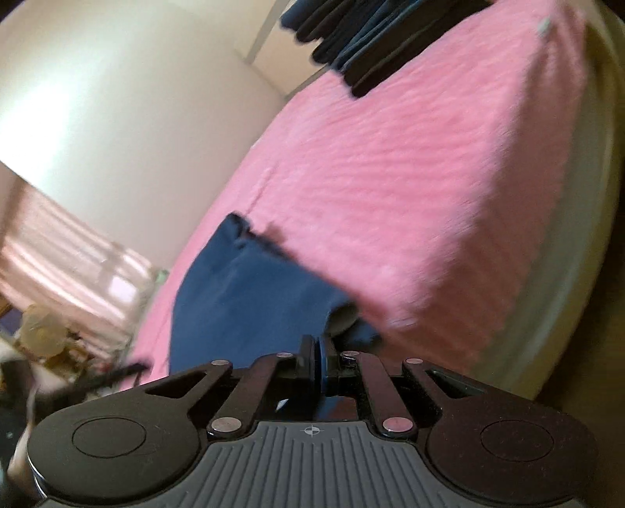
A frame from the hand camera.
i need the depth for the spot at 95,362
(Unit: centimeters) 216.3 centimeters
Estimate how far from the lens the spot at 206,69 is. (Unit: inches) 50.3 inches
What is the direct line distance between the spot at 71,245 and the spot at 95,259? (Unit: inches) 11.2 inches
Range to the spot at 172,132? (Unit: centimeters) 134.7 centimeters
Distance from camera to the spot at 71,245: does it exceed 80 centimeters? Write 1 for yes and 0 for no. 1
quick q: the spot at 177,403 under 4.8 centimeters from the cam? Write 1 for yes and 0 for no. 0
